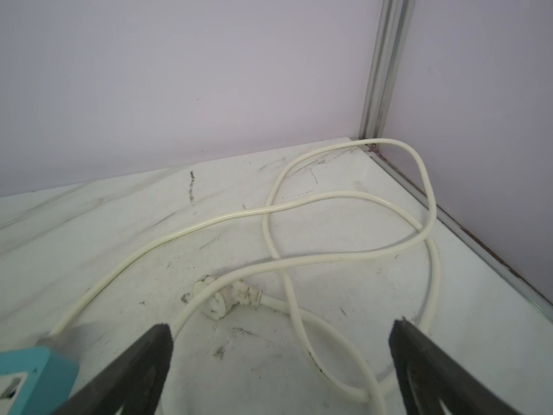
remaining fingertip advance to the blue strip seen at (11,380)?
roughly 18 mm

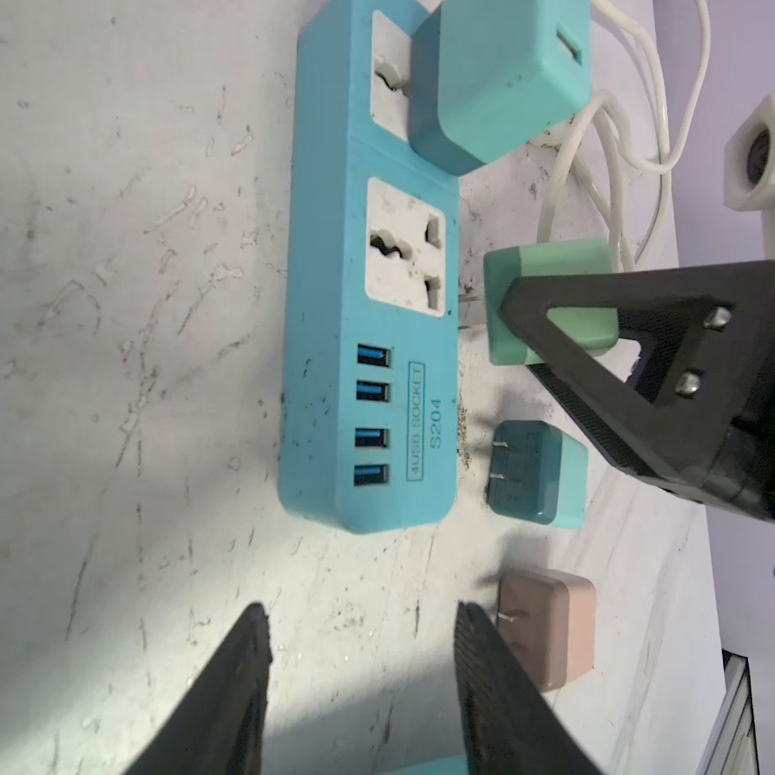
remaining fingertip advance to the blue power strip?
roughly 45 mm

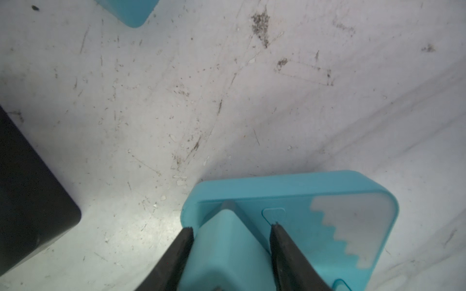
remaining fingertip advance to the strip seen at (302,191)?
roughly 14 mm

